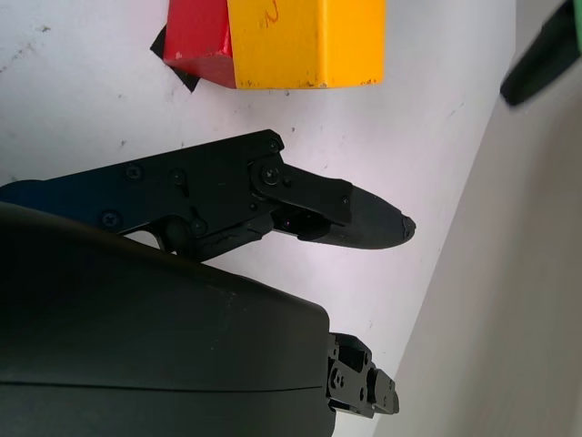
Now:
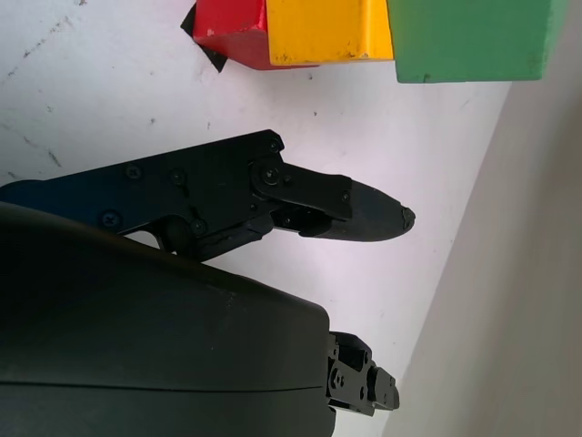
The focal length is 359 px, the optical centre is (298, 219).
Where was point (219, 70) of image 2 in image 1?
[191, 90]
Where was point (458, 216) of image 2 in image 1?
[446, 224]
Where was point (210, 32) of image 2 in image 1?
[178, 55]
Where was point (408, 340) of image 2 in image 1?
[396, 349]
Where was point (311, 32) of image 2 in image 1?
[272, 60]
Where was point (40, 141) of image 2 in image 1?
[2, 166]
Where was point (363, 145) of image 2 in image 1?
[344, 158]
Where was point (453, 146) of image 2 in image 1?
[439, 156]
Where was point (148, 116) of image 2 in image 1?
[118, 138]
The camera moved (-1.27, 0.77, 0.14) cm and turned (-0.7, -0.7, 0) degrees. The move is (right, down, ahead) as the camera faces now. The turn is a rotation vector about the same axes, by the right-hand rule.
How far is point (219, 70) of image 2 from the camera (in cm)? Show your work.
Same point in image 1: (191, 90)
Lens distortion: small
With the camera's turn undone = (191, 90) rotated by (0.7, 0.7, 0) degrees = (195, 85)
Shift in x = 195 - 219 = -24 px
Pixels from centre = 195 - 298 = -103 px
Depth = (focal length · move right - pixels from centre · move ahead) / shift = (359 · (-1.27) - (-103) · 0.14) / (-24) = (-455.93 - (-14.42)) / (-24) = -441.51 / (-24) = 18.4 cm
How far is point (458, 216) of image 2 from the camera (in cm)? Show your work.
Same point in image 1: (446, 224)
Lens distortion: small
With the camera's turn undone = (446, 224) rotated by (0.7, 0.7, 0) degrees = (451, 220)
Shift in x = 451 - 458 = -7 px, too small to triangulate
Depth ≈ 67.7 cm
